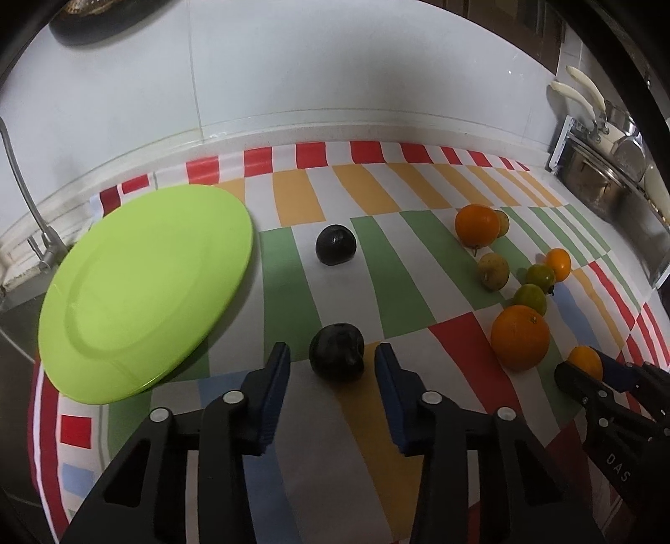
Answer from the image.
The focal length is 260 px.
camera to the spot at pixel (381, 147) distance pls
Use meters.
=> 0.309 m
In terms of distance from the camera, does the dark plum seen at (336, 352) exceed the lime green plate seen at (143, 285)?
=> Nope
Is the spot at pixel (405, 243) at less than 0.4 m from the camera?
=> Yep
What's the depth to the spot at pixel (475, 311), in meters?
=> 0.158 m
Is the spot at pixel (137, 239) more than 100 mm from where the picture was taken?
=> Yep
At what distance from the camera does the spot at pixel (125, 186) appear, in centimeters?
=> 23.1 cm
